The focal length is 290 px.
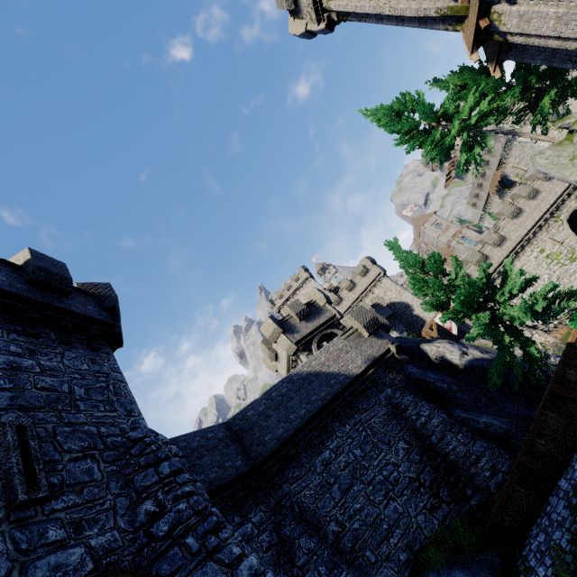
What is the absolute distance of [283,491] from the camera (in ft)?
42.4

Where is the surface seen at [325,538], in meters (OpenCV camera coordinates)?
(1.50, 10.27, 11.84)

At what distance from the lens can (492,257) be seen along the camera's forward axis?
3256 centimetres

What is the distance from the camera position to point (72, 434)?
7.00 metres

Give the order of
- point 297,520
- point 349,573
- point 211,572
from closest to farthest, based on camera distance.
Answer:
1. point 211,572
2. point 349,573
3. point 297,520

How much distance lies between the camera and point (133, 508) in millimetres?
6641

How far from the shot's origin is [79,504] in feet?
19.2

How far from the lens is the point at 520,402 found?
14195 mm

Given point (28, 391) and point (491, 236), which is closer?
point (28, 391)

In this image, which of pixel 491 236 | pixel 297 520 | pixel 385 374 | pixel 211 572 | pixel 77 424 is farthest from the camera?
pixel 491 236

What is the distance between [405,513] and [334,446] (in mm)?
3827

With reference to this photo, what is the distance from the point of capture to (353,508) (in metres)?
12.5

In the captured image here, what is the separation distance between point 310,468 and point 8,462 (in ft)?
37.8

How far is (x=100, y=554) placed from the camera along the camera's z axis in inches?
214

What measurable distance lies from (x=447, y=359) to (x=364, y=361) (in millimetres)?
4959

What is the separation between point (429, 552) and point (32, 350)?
15512 millimetres

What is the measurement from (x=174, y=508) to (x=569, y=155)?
71.4 ft

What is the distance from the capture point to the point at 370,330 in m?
18.1

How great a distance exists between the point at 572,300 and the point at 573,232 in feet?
94.8

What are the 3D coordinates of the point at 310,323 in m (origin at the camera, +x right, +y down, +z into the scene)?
(1.85, 2.90, 24.14)

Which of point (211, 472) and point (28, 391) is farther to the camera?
point (211, 472)

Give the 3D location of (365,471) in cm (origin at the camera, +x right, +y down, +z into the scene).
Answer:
(362, 858, 1355)
